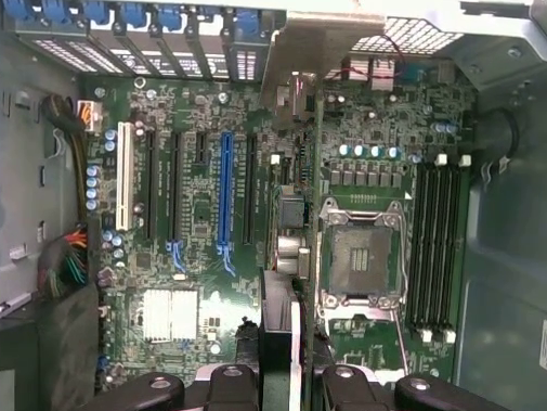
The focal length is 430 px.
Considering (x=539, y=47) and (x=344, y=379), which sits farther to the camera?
(x=539, y=47)

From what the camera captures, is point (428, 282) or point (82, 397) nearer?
point (82, 397)

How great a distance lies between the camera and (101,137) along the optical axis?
34.2cm

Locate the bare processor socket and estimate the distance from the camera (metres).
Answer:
(357,262), 0.363 metres

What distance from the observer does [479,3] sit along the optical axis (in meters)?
0.221

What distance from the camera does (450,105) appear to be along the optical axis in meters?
0.360

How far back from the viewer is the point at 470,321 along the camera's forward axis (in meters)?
0.359

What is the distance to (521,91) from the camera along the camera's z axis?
0.955ft

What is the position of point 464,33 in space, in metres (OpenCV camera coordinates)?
(0.098, -0.089, 0.222)

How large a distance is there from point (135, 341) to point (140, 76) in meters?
0.220

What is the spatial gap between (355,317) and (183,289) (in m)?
0.146

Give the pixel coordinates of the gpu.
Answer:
(294,343)

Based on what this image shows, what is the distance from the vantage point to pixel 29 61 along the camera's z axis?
26.2cm

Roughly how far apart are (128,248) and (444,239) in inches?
10.51

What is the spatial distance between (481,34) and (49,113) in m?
0.265

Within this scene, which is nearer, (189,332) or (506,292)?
(506,292)

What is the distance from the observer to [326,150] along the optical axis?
0.355 m

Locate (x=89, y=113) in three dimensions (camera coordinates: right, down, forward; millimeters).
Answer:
(-140, -70, 318)

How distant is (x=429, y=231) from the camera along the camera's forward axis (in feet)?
1.199
